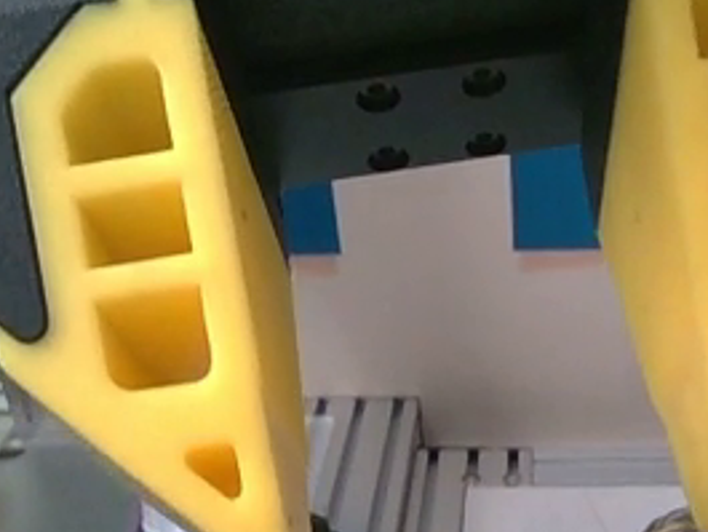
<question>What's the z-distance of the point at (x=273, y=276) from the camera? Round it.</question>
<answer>14 centimeters from the camera.</answer>
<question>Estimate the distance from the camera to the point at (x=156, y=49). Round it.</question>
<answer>11 centimeters from the camera.</answer>
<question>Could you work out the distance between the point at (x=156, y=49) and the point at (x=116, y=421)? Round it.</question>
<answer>It's about 4 centimeters.</answer>
